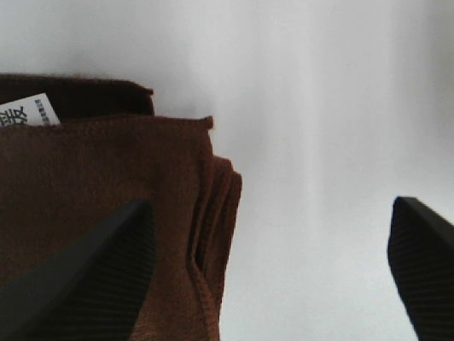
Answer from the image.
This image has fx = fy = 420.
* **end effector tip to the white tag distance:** 4.6 in
